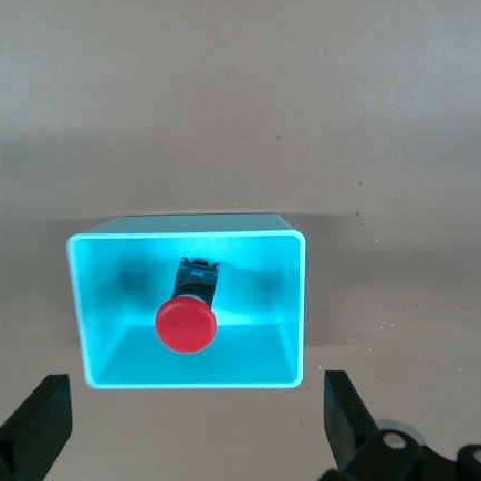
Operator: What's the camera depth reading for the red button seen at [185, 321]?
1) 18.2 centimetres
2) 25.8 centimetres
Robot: 2) 25.8 centimetres
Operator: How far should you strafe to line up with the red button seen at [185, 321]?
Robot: left 1.5 centimetres
